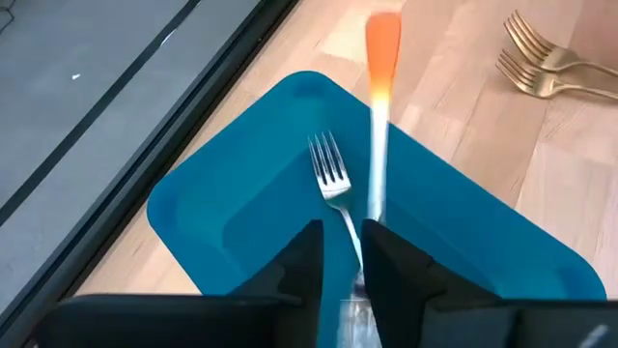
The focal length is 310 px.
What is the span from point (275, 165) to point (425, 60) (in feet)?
0.517

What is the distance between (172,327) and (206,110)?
0.844 feet

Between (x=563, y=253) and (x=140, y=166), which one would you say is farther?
(x=140, y=166)

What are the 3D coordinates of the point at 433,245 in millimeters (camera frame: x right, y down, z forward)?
(78, 44, 200)

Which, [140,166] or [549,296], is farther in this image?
[140,166]

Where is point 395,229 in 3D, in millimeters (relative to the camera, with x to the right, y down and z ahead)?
(56, 35, 209)

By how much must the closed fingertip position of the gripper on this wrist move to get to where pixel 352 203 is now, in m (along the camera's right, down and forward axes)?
(0.019, -0.001, 0.111)

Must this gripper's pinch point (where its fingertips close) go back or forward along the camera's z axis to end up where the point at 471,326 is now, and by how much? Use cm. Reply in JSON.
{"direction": "back", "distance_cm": 6.5}

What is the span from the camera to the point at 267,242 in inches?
8.53

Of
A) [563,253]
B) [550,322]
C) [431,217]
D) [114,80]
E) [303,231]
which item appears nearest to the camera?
[550,322]

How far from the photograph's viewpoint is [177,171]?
0.173m

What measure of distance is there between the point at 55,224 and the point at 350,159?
55.01 inches

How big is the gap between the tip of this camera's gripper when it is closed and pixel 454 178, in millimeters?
77

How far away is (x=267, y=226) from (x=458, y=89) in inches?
7.24

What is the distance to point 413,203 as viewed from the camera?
20.8 centimetres

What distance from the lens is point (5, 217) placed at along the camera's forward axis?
1.213 m

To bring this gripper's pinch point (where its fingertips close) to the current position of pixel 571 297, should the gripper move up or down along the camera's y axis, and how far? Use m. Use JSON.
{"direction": "down", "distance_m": 0.032}

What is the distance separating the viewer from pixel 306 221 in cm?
22.0

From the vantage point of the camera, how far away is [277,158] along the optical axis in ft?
0.762

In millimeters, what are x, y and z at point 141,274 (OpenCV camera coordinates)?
(-123, 70, 224)

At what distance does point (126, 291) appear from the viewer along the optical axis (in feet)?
0.723

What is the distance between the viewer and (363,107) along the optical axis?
0.176 m

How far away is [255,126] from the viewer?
195mm

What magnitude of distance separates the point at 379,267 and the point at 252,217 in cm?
15.6

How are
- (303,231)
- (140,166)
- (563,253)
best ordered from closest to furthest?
(303,231)
(563,253)
(140,166)

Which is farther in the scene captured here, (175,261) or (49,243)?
(49,243)

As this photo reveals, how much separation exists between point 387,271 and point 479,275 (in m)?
0.145
